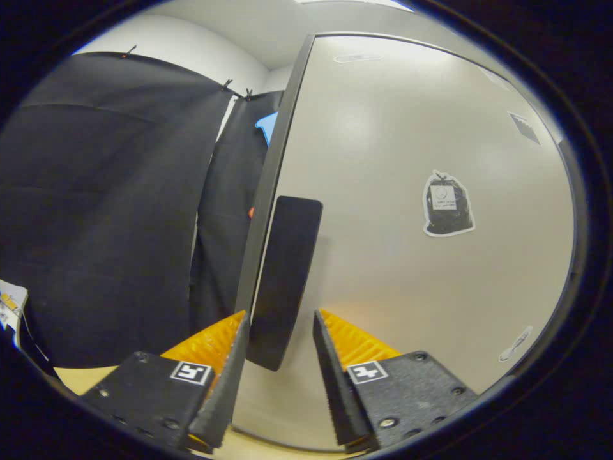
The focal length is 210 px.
the surface at (205, 214) depth (from camera) - 35.3 inches
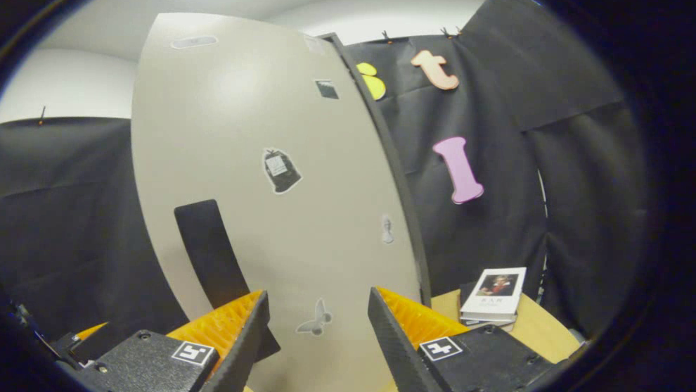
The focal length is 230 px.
the surface at (474, 251) depth (from camera) - 34.8 inches
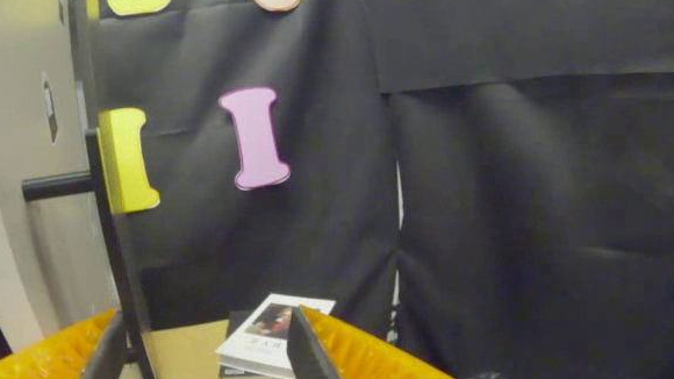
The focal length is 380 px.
the surface at (394, 79) depth (from camera) - 44.0 inches
